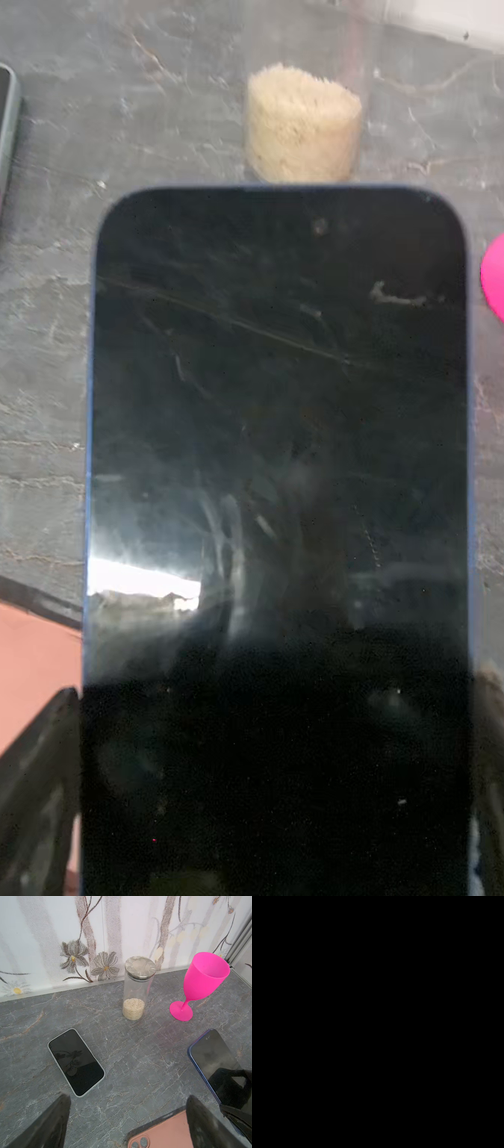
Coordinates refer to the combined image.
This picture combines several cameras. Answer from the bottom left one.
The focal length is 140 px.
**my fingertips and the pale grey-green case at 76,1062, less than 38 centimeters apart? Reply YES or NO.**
YES

